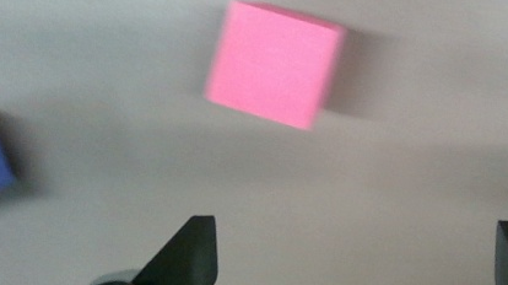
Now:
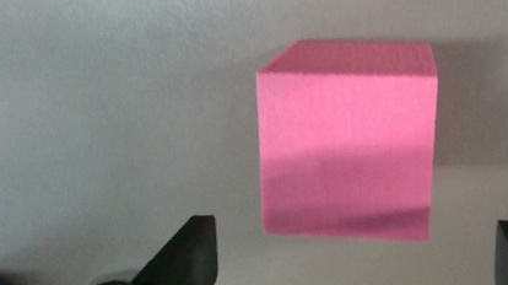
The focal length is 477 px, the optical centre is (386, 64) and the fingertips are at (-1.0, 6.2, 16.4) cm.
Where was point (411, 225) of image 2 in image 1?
[299, 115]
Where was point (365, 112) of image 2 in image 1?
[290, 41]
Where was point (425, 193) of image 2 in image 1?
[312, 98]
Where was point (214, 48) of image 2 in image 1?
out of view
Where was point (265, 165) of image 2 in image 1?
[221, 56]
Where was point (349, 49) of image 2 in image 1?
[294, 14]
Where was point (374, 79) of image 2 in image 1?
[302, 23]
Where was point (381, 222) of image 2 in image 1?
[281, 109]
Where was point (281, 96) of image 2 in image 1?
[244, 18]
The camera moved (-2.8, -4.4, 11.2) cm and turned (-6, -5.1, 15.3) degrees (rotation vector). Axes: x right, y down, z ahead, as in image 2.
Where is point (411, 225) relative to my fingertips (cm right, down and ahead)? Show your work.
Same point in image 1: (299, 115)
Lens distortion: small
Corrected for the turn = (299, 115) rotated by (6, 5.1, -15.3) degrees = (352, 80)
Parallax in y = 80 - 225 = -145 px
Pixels from centre = 80 - 64 = 16 px
Depth = (focal length * move down - pixels from centre * move ahead) / parallax = (477 * (-4.4) - 16 * 11.2) / (-145) = (-2098.8 - 179.2) / (-145) = -2278 / (-145) = 15.7 cm
Right of the camera = (x - centre x) * depth / focal length = (411 - 386) * 15.7 / 477 = 0.8 cm
Down from the camera = (y - centre y) * depth / focal length = (225 - 64) * 15.7 / 477 = 5.3 cm
Offset = (right, down, depth) - fingertips = (0.8, 5.3, 15.7) - (-1.0, 6.2, 16.4) = (1.8, -0.9, -0.7) cm
Between the fingers? yes
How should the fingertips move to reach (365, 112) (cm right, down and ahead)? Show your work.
Same point in image 1: (290, 41)
Lens distortion: small
Corrected for the turn = (290, 41) rotated by (6, 5.1, -15.3) degrees = (323, 12)
Parallax in y = 12 - 112 = -100 px
Pixels from centre = 12 - 64 = -52 px
Depth = (focal length * move down - pixels from centre * move ahead) / parallax = (477 * (-4.4) - (-52) * 11.2) / (-100) = (-2098.8 - (-582.4)) / (-100) = -1516.4 / (-100) = 15.2 cm
Right of the camera = (x - centre x) * depth / focal length = (365 - 386) * 15.2 / 477 = -0.7 cm
Down from the camera = (y - centre y) * depth / focal length = (112 - 64) * 15.2 / 477 = 1.5 cm
Offset = (right, down, depth) - fingertips = (-0.7, 1.5, 15.2) - (-1.0, 6.2, 16.4) = (0.3, -4.7, -1.2) cm
Between the fingers? no
